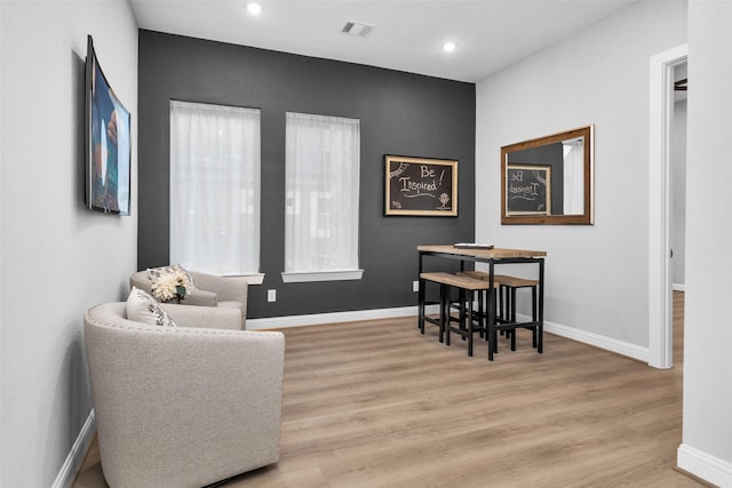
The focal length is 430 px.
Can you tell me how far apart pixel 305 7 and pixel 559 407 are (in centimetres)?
343

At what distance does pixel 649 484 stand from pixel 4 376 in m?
2.34

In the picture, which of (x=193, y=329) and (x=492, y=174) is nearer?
(x=193, y=329)

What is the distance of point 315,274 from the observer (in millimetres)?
4578

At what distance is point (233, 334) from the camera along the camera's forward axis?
5.55ft

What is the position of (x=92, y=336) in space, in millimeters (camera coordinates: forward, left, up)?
(1577, 994, -336)

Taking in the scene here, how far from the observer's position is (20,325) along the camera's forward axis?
1.32 metres

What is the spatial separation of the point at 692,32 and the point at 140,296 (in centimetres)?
270

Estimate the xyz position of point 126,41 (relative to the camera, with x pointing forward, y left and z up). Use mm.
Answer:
(3314, 1828, 1544)

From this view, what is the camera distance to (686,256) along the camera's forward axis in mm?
1879

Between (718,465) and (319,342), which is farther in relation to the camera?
(319,342)

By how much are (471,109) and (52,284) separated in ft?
15.8

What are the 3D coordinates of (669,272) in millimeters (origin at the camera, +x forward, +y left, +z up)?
(3266, -2283, -215)

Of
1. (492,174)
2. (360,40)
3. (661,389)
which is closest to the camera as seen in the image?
(661,389)

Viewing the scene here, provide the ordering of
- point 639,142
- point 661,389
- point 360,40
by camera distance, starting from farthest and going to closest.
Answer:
point 360,40
point 639,142
point 661,389

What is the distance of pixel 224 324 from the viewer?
256 centimetres

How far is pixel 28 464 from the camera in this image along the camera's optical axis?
4.47ft

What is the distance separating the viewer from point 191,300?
3008 millimetres

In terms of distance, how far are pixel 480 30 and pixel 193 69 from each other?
2682 mm

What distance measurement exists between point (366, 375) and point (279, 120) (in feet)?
8.85

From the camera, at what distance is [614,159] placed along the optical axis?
365 centimetres

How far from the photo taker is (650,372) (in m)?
3.18
